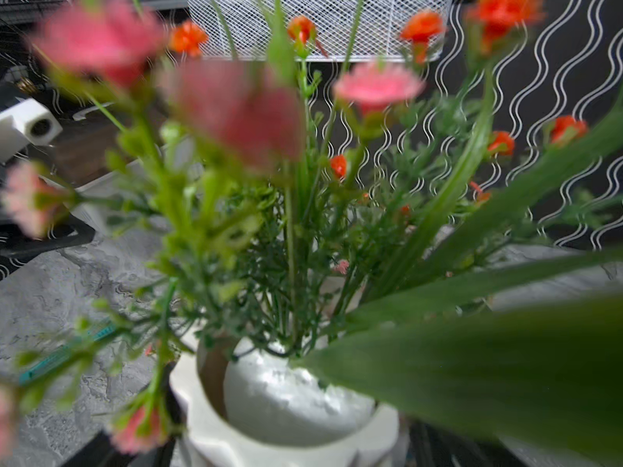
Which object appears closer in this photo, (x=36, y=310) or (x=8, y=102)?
(x=8, y=102)

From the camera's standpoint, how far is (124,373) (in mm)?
366

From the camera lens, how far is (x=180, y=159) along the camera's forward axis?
0.222ft

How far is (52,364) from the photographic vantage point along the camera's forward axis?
5.7 centimetres

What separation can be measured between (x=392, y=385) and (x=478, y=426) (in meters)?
0.019

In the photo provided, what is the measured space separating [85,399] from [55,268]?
0.317 m

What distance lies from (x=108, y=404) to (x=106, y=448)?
39.5 cm

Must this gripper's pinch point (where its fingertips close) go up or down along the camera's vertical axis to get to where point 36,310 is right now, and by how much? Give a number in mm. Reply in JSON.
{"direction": "down", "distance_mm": 80}

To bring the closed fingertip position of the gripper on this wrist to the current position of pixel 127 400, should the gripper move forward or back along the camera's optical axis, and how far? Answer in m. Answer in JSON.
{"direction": "forward", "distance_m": 0.244}

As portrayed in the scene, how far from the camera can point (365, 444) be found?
68mm

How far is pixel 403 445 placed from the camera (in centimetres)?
7.7

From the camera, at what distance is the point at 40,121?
269 mm

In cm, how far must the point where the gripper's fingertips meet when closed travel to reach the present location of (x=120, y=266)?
57.0

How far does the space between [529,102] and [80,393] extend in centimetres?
83.2

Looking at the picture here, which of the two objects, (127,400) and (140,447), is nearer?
(140,447)

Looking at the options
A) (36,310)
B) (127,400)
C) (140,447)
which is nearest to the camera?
(140,447)

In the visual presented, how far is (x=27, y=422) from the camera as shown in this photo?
320 mm

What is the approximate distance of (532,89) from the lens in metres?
0.471

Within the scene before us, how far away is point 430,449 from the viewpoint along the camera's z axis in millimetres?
82

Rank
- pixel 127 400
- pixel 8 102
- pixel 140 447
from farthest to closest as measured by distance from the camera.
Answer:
pixel 127 400 → pixel 8 102 → pixel 140 447

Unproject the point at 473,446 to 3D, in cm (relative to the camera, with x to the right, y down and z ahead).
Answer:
(3.8, 4.7, 6.4)

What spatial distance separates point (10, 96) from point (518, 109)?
727mm

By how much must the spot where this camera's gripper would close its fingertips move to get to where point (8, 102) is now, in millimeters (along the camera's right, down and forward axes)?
(-304, -174, 149)

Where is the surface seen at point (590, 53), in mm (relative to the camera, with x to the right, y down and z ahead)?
(429, -260, 428)

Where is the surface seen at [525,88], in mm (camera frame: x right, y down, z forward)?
(367, -234, 472)
